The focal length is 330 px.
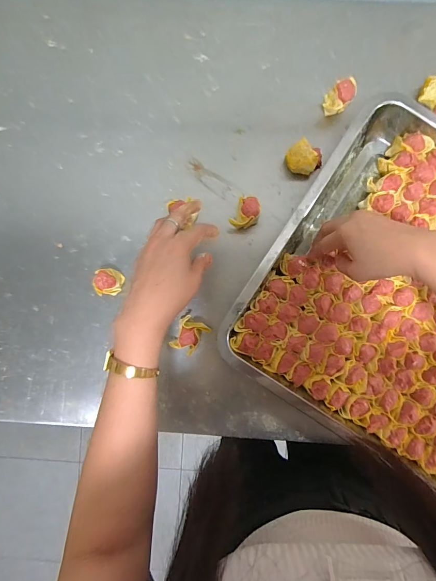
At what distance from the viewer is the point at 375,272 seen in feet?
1.08

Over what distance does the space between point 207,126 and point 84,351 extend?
1.158ft

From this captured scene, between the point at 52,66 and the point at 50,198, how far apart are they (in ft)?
0.60

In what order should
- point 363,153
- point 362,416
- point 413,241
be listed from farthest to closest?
point 363,153 > point 362,416 > point 413,241

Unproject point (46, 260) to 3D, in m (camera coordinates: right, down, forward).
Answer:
(-0.236, -0.039, 0.467)

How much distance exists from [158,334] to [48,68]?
42.8 cm

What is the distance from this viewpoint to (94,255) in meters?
0.47

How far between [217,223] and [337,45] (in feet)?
0.95

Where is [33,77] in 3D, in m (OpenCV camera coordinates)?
(-0.254, -0.294, 0.486)

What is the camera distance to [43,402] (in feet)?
1.52

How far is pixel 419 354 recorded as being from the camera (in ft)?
1.35

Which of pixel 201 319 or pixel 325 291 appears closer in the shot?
pixel 325 291

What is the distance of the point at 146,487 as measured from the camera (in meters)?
0.29

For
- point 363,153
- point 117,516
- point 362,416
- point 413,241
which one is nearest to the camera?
point 117,516

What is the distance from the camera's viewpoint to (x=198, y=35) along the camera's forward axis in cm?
47.5

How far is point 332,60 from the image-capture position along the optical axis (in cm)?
46.5

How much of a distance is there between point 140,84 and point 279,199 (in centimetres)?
24.4

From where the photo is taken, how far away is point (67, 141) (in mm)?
480

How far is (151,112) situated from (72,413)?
432 mm

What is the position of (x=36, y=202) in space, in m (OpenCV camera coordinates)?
(-0.251, -0.120, 0.475)

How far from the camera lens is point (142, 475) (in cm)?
28.9

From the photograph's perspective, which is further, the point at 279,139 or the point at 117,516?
the point at 279,139
